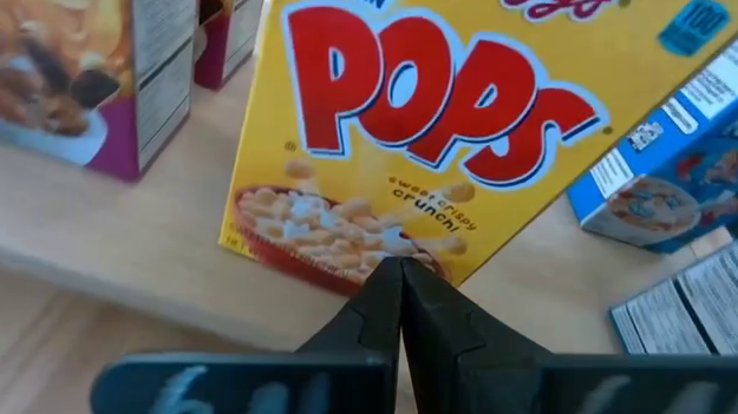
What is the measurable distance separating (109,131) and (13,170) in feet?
0.11

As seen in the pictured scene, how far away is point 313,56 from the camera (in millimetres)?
75

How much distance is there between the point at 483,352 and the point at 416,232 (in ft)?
0.15

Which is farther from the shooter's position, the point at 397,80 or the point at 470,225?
the point at 470,225

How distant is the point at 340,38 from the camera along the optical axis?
0.07 m

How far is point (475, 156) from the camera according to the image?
0.270ft

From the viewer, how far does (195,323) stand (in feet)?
0.38

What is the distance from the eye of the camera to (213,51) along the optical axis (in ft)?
0.52

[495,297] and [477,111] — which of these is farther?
[495,297]

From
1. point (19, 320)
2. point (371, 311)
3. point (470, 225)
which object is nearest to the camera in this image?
point (371, 311)

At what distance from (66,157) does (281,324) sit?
0.297ft

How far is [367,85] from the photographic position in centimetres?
7.7

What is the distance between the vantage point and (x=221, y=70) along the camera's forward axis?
16.8 centimetres

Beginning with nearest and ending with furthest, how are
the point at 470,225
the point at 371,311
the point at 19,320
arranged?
1. the point at 371,311
2. the point at 470,225
3. the point at 19,320

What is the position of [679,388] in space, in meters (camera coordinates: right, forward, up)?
(0.030, 0.036, -0.017)

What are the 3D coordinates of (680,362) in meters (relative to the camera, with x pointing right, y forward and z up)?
(0.029, 0.035, -0.015)

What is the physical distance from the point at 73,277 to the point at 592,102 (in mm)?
138

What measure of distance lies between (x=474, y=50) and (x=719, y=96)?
16.1cm

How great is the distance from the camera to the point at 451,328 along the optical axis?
0.216ft

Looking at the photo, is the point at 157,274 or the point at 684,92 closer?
the point at 157,274

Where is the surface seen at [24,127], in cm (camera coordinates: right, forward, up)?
(-10.9, 11.9, 2.5)

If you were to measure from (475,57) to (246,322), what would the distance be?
0.10 metres

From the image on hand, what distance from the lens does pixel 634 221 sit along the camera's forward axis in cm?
21.1
